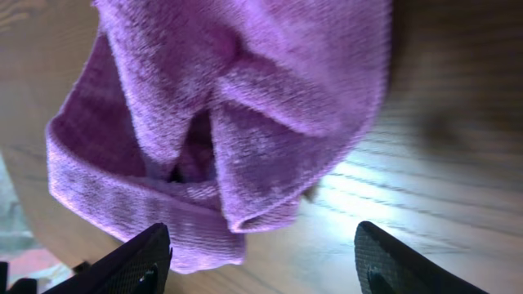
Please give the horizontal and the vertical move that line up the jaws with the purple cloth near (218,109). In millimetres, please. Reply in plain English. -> Translate 22 millimeters to the left and 30 millimeters up.
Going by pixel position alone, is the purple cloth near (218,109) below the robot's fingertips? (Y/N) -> N.
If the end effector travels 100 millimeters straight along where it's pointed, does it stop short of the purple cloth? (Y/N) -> N
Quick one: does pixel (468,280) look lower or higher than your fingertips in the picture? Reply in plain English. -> Pixel (468,280) is lower in the picture.
